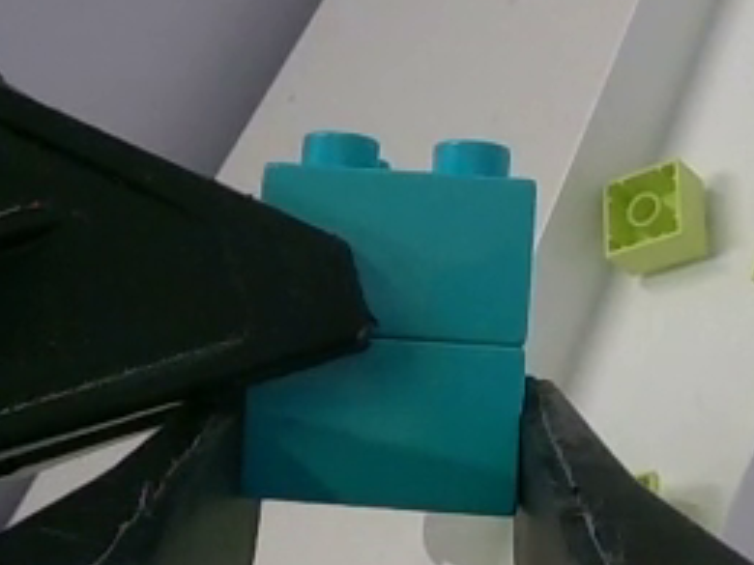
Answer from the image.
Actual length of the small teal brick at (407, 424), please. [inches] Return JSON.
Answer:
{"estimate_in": 1.2}
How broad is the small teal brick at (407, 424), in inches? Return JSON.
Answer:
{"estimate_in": 0.7}
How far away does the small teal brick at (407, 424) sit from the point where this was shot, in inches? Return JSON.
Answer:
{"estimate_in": 5.1}
